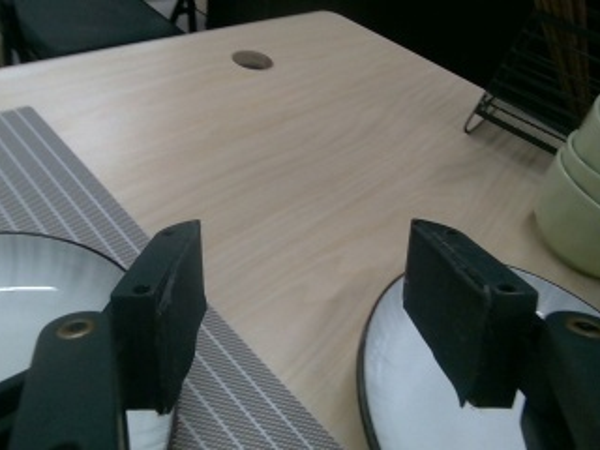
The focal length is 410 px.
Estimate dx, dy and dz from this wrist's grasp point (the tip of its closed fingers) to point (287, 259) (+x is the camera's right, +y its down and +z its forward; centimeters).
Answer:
(-0.9, 1.6, 16.5)

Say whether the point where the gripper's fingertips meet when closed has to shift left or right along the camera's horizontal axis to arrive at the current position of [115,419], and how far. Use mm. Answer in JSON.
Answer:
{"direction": "left", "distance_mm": 22}

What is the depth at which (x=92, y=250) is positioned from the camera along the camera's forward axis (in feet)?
0.685

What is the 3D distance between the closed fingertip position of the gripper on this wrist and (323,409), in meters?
0.135

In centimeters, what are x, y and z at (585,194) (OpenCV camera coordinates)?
(19.9, -2.2, 29.9)

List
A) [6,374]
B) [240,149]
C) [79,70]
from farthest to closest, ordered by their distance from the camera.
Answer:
[79,70] > [240,149] > [6,374]

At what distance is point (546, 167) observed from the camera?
17.78 inches

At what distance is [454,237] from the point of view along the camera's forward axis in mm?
94

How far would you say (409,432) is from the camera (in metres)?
0.197

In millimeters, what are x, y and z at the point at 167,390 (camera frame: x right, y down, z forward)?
(-24, 30, 71)

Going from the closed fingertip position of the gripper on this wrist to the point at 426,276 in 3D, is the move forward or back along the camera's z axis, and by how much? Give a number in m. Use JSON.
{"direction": "back", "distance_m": 0.020}

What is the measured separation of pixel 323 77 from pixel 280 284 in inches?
12.15

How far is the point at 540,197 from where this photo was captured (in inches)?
13.68

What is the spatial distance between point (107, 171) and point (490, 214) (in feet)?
1.053

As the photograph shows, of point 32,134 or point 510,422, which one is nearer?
point 510,422

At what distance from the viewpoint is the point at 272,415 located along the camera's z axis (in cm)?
20.5

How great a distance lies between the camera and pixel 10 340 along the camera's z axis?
0.622ft

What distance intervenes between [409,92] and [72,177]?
39.3 centimetres

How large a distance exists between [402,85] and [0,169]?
0.438 meters

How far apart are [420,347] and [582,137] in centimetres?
20.1

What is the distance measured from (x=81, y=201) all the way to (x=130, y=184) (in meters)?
0.036

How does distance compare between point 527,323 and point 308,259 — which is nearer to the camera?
point 527,323

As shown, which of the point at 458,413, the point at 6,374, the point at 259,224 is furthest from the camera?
the point at 259,224

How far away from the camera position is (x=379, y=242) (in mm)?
312

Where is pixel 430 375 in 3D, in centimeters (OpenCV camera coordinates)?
(7.0, 8.2, 22.8)

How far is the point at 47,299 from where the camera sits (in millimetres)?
203
